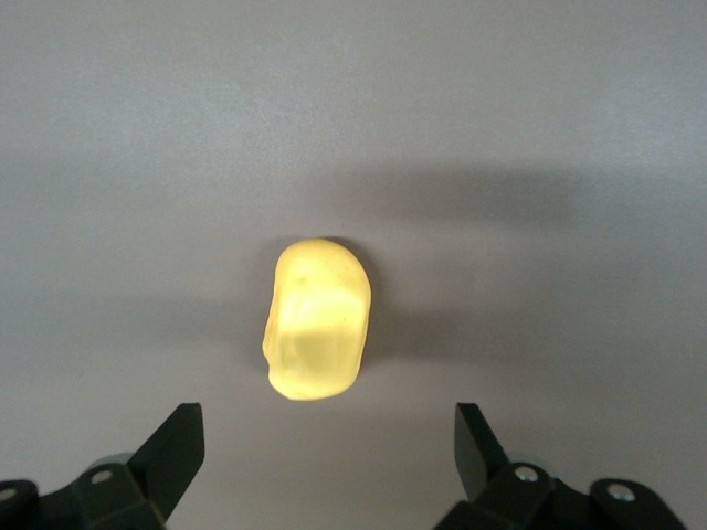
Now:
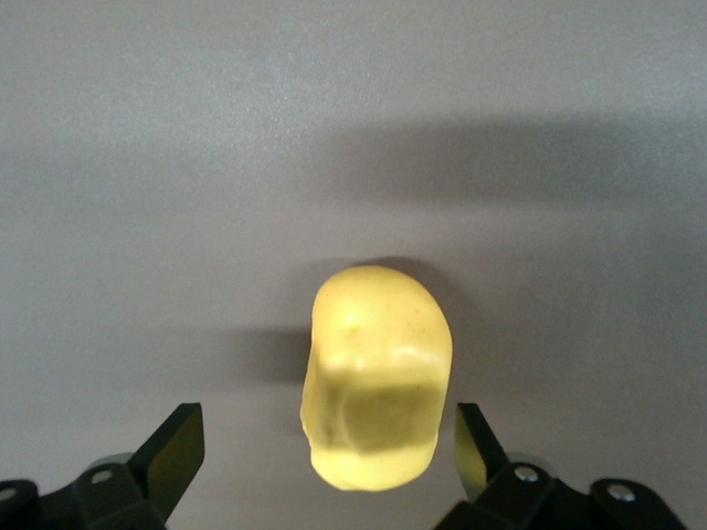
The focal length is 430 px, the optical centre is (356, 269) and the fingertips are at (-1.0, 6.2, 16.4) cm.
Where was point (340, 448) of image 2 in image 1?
[292, 366]
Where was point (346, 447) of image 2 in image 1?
[296, 365]
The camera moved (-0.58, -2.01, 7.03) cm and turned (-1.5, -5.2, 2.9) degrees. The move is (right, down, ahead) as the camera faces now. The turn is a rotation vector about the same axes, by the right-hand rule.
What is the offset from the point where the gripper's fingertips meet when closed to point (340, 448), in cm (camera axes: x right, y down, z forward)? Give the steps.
In image 1: (292, 366)
Lens distortion: small
Without the rotation = (292, 366) rotated by (1.5, 5.2, -2.9) degrees = (336, 356)
Disparity in y = 356 − 448 = -92 px
Pixels from centre = 356 − 269 = 87 px
Depth = (focal length × move down − pixels from centre × move ahead) ÷ disparity = (430 × (-2.01) − 87 × 7.03) ÷ (-92) = (-864.3 − 611.61) ÷ (-92) = -1475.91 ÷ (-92) = 16.0 cm
Right of the camera = (x − centre x) × depth ÷ focal length = (340 − 356) × 16.0 ÷ 430 = -0.6 cm
Down from the camera = (y − centre y) × depth ÷ focal length = (448 − 269) × 16.0 ÷ 430 = 6.7 cm
Offset = (right, down, depth) − fingertips = (-0.6, 6.7, 16.0) − (-1.0, 6.2, 16.4) = (0.4, 0.5, -0.4) cm
Between the fingers? yes
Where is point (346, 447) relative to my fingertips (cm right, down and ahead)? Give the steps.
In image 1: (296, 365)
Lens distortion: small
Without the rotation = (296, 365) rotated by (1.5, 5.2, -2.9) degrees = (340, 354)
Disparity in y = 354 − 447 = -93 px
Pixels from centre = 354 − 269 = 85 px
Depth = (focal length × move down − pixels from centre × move ahead) ÷ disparity = (430 × (-2.01) − 85 × 7.03) ÷ (-93) = (-864.3 − 597.55) ÷ (-93) = -1461.85 ÷ (-93) = 15.7 cm
Right of the camera = (x − centre x) × depth ÷ focal length = (346 − 356) × 15.7 ÷ 430 = -0.4 cm
Down from the camera = (y − centre y) × depth ÷ focal length = (447 − 269) × 15.7 ÷ 430 = 6.5 cm
Offset = (right, down, depth) − fingertips = (-0.4, 6.5, 15.7) − (-1.0, 6.2, 16.4) = (0.6, 0.3, -0.7) cm
Between the fingers? yes
